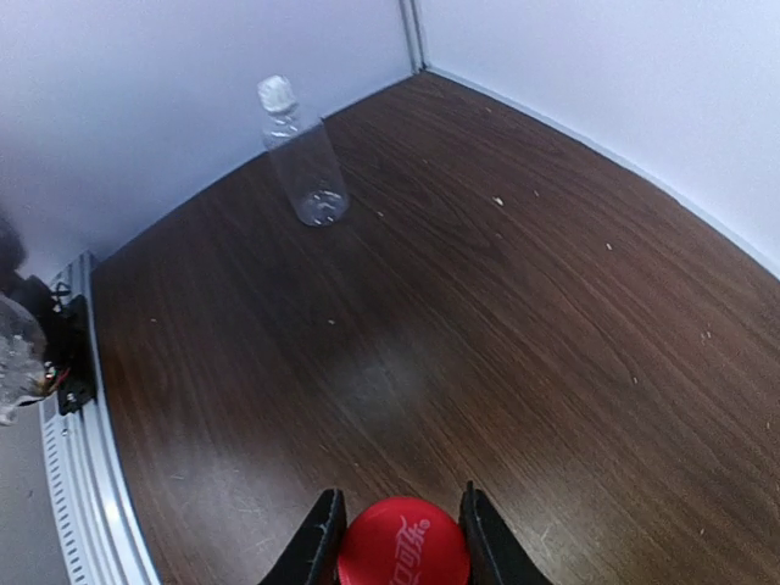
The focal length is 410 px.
(1) Which way, and how far, should the hand shift sideways to be centered on the taller plain bottle?
a: left 105 mm b: right 105 mm
Solution: a
(2) remaining gripper advance to the taller plain bottle?
a: 363 mm b: 56 mm c: 104 mm d: 194 mm
Solution: a
(3) What is the separation between the fingertips and the white cap?
a: 387 mm b: 704 mm c: 212 mm d: 1281 mm
Solution: a
(4) Is moving up or moving down in the wrist cam view what aims the gripper at the taller plain bottle?
a: down b: up
Solution: b
